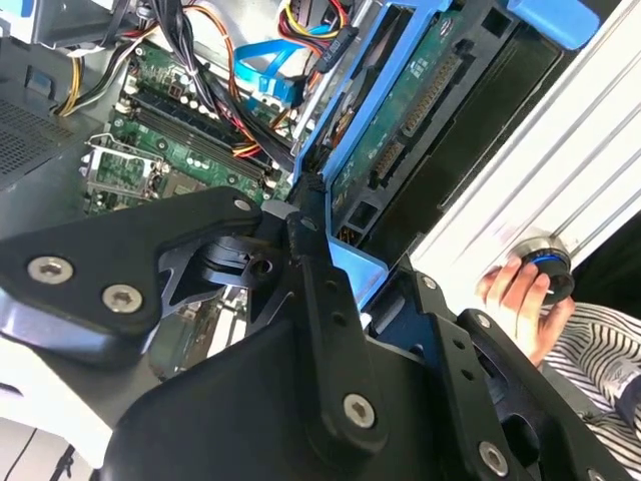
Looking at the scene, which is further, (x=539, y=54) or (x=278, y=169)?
(x=278, y=169)

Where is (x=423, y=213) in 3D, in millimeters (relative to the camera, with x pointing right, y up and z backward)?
(32, 8, -121)

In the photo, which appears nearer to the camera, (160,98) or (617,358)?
(160,98)

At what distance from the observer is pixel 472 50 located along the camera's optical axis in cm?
9.9

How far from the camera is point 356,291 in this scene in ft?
0.426

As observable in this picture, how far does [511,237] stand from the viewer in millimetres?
463

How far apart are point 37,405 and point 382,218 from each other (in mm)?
97

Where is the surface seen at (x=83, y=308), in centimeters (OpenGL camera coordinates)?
(-3.6, -1.1, -6.1)

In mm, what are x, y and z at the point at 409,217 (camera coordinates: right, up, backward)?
(28, 6, -123)

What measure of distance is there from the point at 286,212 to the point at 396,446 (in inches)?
2.98

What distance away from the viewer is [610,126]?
1.288ft

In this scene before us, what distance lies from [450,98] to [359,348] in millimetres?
71

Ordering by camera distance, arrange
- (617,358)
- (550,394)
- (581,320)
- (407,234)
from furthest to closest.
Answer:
(581,320)
(617,358)
(407,234)
(550,394)

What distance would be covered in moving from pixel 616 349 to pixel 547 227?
0.357 metres

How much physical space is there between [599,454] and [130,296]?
0.098m

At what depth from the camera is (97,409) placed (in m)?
0.057

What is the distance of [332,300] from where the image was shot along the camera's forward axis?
0.085 meters

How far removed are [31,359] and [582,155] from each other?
0.484 metres

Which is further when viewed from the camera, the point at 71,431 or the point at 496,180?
the point at 496,180

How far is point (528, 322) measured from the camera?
17.09 inches

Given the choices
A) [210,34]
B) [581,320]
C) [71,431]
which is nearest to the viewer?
[71,431]

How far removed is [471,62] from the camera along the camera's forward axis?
101 mm

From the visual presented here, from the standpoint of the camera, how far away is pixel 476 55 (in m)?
0.100
